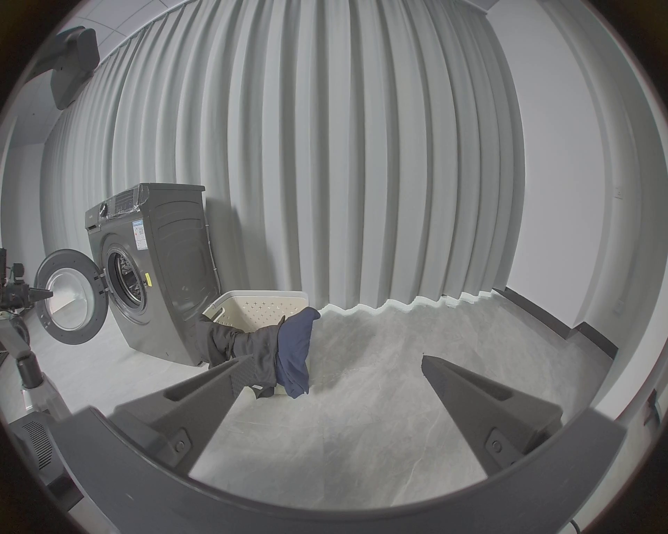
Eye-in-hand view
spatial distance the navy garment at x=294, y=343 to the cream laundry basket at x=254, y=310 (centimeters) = 37.2
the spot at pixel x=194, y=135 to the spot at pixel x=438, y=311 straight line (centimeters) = 199.7
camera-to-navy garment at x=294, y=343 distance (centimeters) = 47.3
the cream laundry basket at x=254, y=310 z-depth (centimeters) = 75.4
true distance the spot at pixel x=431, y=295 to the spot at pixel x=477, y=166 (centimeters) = 95.0
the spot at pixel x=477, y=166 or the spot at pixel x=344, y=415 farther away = spot at pixel x=477, y=166
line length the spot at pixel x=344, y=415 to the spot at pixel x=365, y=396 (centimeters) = 11.8
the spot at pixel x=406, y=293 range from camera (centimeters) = 119.4
